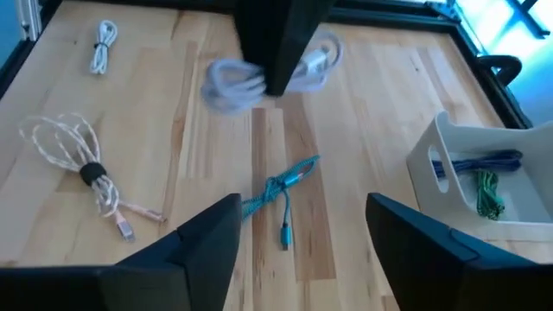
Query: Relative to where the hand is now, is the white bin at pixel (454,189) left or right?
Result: right
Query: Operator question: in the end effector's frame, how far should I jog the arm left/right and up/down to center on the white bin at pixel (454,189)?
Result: 0.164 m right, then 0.077 m down
